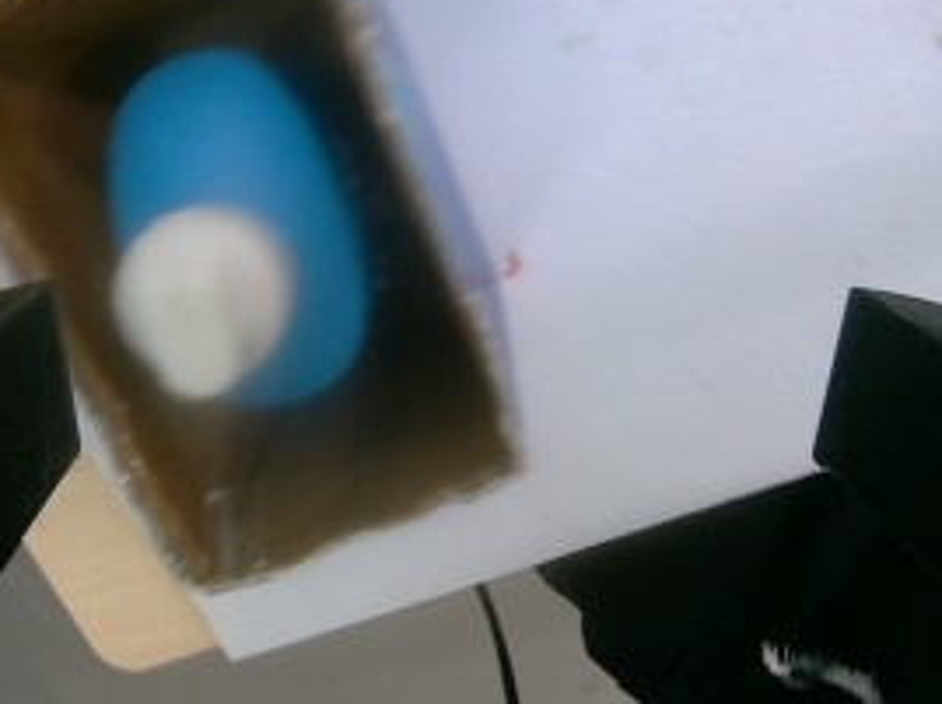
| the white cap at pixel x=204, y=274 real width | 0.034 m. |
